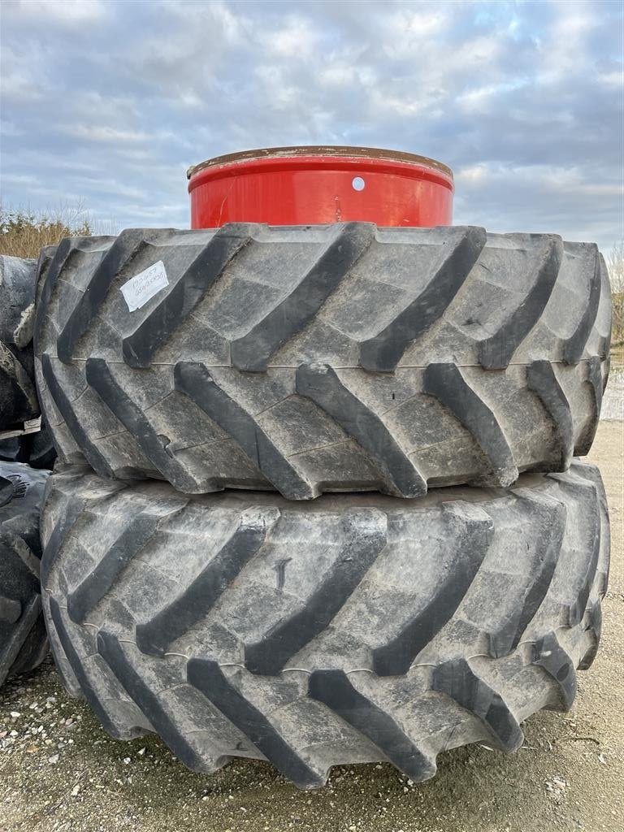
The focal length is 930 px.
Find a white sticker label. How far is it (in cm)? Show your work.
Location: (145, 285)
Edge pixels: (127, 303), (164, 268)
Size in pixels = √((164 − 127)² + (303 − 268)²) = 51 px
Physical size ≈ 15.9 cm
Depth = focal length × physical size / size in pixels = 930 × 15.9 / 51 = 289.9 cm
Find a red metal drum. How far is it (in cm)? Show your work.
Location: (320, 188)
Edge pixels: (191, 188), (452, 186)
Size in pixels = √((452 − 191)² + (188 − 186)²) = 261 px
Physical size ≈ 100.9 cm
Depth = focal length × physical size / size in pixels = 930 × 100.9 / 261 = 359.5 cm
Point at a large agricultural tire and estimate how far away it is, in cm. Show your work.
Location: (326, 356)
Edge pixels: (39, 360), (604, 352)
Size in pixels = √((604 − 39)² + (360 − 352)²) = 565 px
Physical size ≈ 170.3 cm
Depth = focal length × physical size / size in pixels = 930 × 170.3 / 565 = 280.3 cm
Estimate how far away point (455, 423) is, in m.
2.81
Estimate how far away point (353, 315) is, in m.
2.70
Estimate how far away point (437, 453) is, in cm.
283.7
